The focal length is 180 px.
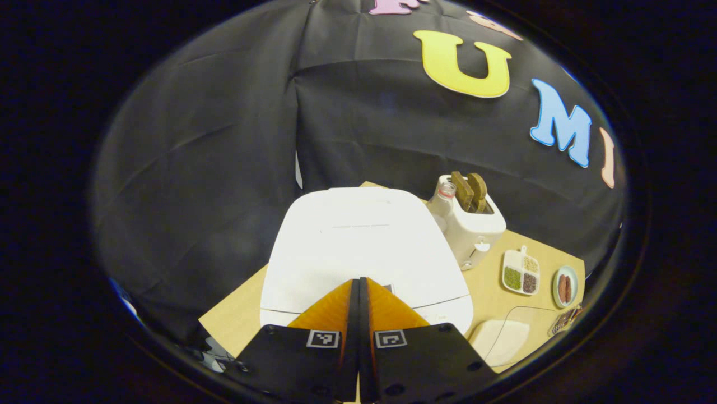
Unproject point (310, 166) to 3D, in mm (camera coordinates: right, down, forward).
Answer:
(-270, -240, 942)

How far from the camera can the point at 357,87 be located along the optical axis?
0.59 meters

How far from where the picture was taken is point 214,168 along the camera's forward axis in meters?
0.50

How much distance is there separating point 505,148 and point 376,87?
0.56m

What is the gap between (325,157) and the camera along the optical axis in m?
0.87

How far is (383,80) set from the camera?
0.53 m

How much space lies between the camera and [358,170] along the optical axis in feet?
2.71

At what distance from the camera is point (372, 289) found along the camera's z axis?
131mm

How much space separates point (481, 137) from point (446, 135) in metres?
0.14

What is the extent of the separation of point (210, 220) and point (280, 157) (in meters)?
0.46

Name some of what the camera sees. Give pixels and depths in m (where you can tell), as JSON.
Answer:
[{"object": "white rice cooker", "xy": [358, 241]}, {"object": "white toaster", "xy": [470, 224], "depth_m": 0.322}, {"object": "small bottle", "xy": [442, 196], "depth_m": 0.340}]

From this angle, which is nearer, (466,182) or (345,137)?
(466,182)

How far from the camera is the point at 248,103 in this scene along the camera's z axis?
0.51m

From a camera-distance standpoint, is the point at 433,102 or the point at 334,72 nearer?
the point at 433,102

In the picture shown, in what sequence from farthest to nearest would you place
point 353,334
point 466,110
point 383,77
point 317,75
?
point 317,75
point 383,77
point 466,110
point 353,334

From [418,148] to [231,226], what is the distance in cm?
87.5

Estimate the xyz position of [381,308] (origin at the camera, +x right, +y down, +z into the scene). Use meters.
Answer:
(0.015, 0.079, 0.101)

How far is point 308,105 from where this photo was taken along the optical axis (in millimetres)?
720
